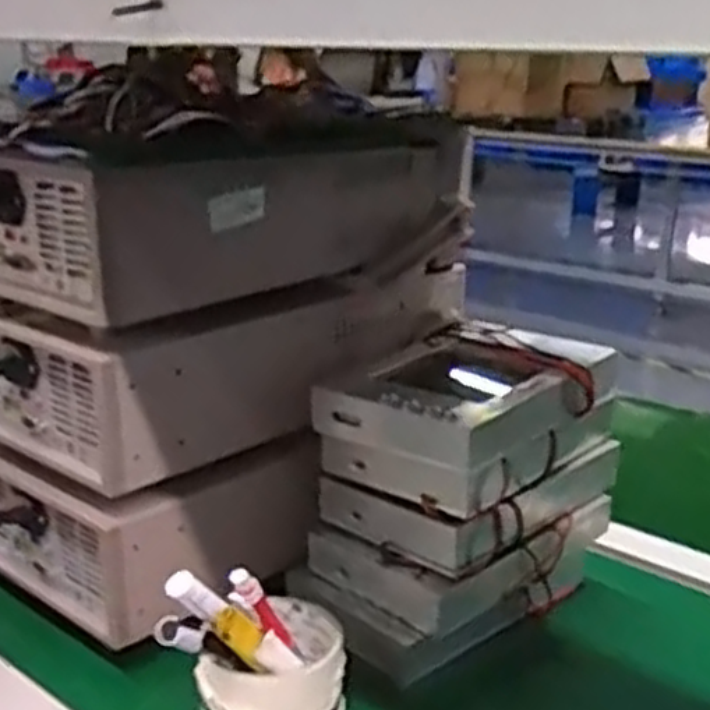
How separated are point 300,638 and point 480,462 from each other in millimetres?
159

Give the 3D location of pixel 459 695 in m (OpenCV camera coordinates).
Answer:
(0.068, 0.222, 0.653)

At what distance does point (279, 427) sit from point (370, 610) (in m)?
0.14

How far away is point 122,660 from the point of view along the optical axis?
2.110 ft

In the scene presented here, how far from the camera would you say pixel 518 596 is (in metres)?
0.69

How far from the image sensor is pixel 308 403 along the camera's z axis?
69.2 cm

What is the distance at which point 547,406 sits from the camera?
0.66 meters

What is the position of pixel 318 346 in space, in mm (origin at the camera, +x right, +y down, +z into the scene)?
(-24, -5, 687)

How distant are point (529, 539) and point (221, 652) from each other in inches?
9.31

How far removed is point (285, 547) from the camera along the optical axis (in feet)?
2.36

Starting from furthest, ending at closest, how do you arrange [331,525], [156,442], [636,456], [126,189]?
1. [636,456]
2. [331,525]
3. [156,442]
4. [126,189]

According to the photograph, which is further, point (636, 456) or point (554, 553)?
point (636, 456)

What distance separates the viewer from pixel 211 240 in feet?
2.08

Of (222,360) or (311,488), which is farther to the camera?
(311,488)

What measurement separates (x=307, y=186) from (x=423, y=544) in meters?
0.24

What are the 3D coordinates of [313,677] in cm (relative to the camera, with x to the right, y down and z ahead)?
(-2.4, 18.6, 57.7)

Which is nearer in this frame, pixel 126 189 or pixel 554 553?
pixel 126 189

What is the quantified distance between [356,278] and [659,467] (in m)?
0.47

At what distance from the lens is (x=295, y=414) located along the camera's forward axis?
2.255 feet

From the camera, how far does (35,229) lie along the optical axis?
2.033 ft

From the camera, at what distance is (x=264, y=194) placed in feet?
2.12

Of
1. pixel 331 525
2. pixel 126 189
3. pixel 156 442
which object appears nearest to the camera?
pixel 126 189

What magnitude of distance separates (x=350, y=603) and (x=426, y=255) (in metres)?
0.27
